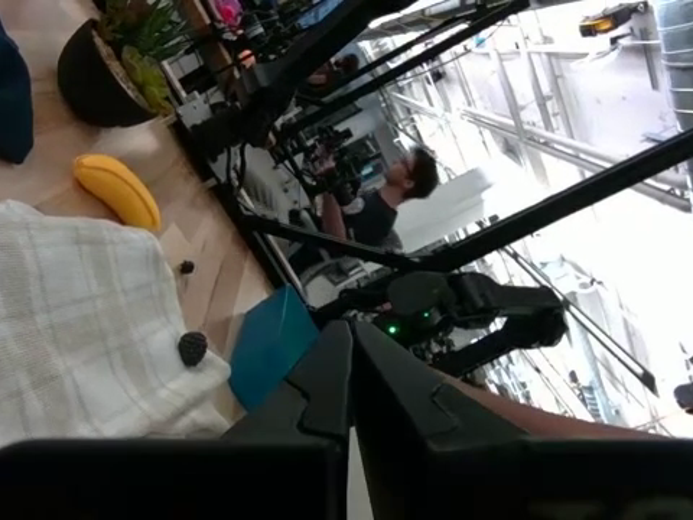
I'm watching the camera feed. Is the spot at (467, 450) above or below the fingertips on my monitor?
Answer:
Below.
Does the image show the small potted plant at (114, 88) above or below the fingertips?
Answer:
Above.
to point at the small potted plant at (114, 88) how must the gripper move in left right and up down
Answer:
19.8 cm to the left and 6.2 cm up.
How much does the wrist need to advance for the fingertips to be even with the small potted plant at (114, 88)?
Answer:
About 36.6 cm.
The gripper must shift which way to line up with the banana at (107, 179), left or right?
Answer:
Left.
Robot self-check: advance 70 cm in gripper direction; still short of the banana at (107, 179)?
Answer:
No.
